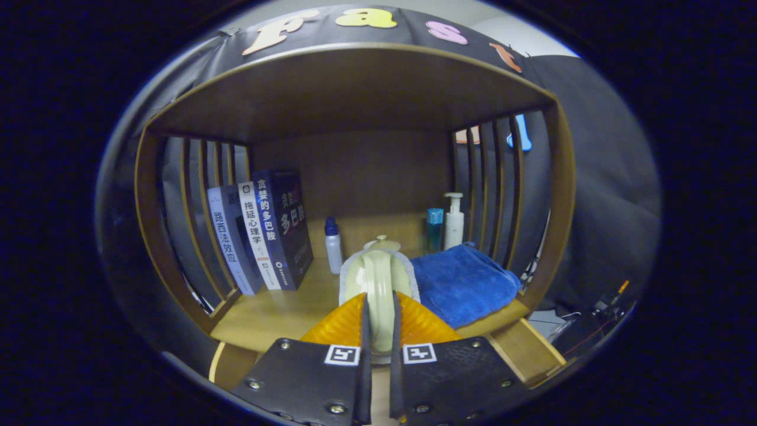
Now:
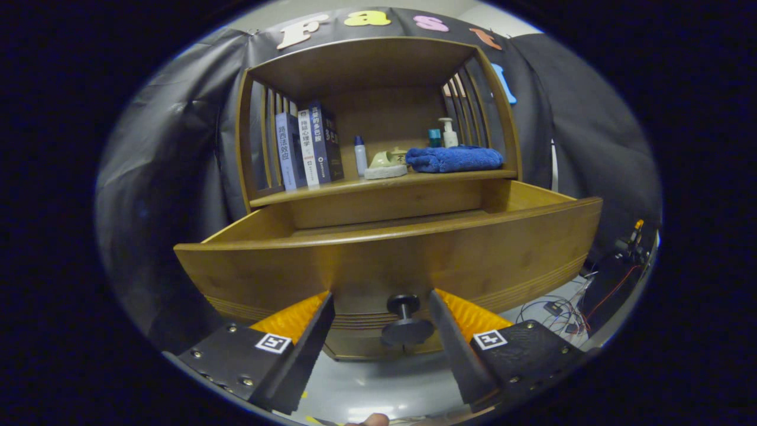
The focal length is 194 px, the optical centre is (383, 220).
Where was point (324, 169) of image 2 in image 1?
[286, 276]
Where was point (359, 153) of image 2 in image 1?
[331, 248]
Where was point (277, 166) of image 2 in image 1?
[223, 266]
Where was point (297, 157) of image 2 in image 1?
[247, 256]
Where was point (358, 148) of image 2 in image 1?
[330, 240]
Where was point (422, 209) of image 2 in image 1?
hidden
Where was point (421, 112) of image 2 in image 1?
[421, 173]
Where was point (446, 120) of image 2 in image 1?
[454, 197]
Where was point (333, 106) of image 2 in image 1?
[299, 158]
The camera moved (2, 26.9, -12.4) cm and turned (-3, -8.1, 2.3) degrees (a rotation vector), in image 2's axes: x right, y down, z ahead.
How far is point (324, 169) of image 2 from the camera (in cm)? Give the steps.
Same point in image 1: (286, 276)
Lens distortion: too large to triangulate
Depth: about 48.3 cm
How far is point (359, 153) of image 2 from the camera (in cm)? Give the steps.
Same point in image 1: (331, 248)
Lens distortion: too large to triangulate
Depth: about 52.4 cm
